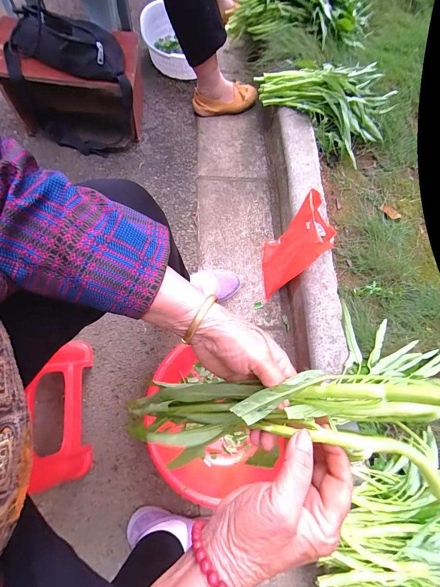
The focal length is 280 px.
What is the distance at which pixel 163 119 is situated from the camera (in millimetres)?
970

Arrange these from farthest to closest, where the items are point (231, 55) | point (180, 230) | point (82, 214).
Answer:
point (231, 55) > point (180, 230) > point (82, 214)

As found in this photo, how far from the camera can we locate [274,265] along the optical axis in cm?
76.0

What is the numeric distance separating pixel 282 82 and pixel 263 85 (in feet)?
0.198

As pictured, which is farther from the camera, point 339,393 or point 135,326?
point 135,326

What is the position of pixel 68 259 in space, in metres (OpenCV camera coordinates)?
(-0.129, -0.029, 0.233)

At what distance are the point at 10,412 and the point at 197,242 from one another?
67.9 cm

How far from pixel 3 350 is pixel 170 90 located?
1126 mm

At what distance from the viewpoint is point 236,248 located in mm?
847

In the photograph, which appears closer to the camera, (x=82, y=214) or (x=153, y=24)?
(x=82, y=214)

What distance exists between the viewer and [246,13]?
3.257 feet

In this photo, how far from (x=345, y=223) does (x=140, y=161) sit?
2.226 feet

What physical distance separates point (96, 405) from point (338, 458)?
618 millimetres

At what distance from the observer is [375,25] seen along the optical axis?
112.7 cm

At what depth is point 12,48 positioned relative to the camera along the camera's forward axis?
2.131 feet

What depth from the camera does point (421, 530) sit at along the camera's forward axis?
493 mm

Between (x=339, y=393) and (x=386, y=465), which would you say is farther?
(x=386, y=465)

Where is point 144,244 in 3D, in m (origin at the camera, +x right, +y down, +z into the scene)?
(-0.072, -0.047, 0.264)

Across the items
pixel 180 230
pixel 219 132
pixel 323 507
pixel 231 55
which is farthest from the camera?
pixel 231 55

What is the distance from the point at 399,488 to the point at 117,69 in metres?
1.191

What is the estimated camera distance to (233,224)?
34.23 inches

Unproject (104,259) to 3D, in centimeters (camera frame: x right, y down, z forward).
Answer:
(-10.2, -3.0, 24.5)

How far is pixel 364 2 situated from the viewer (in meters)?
1.115
